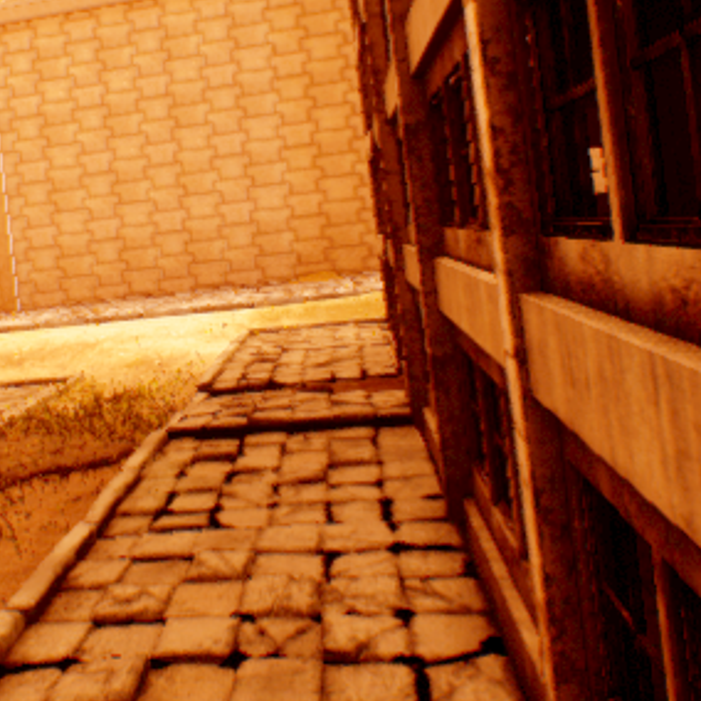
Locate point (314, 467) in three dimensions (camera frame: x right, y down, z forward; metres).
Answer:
(-0.71, 1.81, 13.38)

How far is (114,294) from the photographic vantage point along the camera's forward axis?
45.4 metres

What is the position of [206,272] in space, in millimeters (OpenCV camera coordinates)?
(-8608, -4670, 45296)

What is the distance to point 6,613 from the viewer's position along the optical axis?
8680mm

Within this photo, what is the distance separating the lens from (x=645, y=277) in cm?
370

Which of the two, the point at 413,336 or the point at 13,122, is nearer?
the point at 413,336

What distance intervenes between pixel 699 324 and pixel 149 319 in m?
33.4

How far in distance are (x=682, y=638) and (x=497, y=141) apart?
2.99m

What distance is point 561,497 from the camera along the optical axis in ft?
19.2

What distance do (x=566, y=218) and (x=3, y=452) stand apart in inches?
594

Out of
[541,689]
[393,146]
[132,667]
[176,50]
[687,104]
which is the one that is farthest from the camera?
[176,50]

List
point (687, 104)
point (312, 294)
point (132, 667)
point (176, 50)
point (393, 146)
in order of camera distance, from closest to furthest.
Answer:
1. point (687, 104)
2. point (132, 667)
3. point (393, 146)
4. point (312, 294)
5. point (176, 50)

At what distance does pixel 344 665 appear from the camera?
790cm

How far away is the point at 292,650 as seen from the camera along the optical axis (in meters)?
8.16

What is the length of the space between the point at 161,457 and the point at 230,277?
3142cm

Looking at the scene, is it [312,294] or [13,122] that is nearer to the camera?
[312,294]

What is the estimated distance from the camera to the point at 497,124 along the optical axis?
5.43 metres

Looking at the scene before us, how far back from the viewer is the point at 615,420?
13.0ft

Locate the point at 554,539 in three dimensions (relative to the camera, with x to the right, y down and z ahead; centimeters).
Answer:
(126, 119, 590)

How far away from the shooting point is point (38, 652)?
319 inches

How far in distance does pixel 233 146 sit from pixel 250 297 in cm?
1093

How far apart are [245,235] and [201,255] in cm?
286

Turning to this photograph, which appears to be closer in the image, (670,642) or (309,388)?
(670,642)
